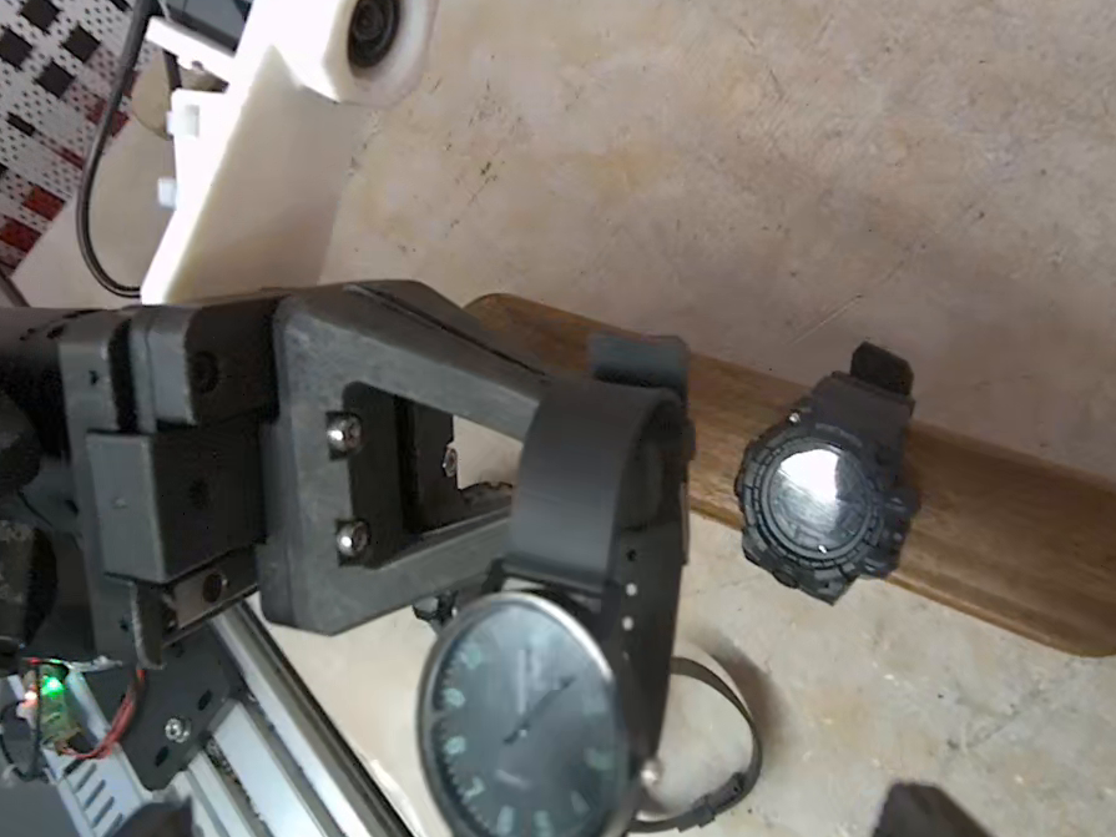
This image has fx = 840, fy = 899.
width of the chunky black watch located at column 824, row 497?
I'd say 4.9 cm.
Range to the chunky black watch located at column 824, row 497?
Roughly 26.0 cm from the viewpoint.
